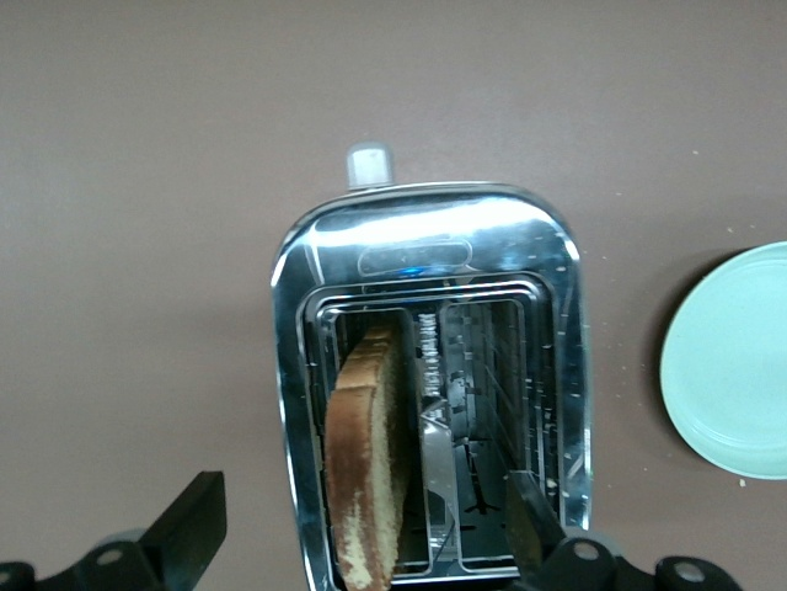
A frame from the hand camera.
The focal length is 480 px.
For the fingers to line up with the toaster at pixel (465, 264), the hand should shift 4.1 cm right.
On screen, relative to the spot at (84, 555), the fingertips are higher.
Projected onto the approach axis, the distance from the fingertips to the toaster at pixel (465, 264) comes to 6.0 cm.
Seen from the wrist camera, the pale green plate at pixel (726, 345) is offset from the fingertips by 28.7 cm right.
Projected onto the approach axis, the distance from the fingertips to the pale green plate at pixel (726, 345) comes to 23.6 cm.
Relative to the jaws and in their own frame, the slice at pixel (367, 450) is 0.2 cm left, 0.0 cm up and 2.7 cm forward.
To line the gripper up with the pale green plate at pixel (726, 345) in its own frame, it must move 0.4 cm up.
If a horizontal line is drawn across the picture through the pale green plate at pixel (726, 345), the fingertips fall below it.
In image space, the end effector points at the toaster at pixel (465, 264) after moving up.
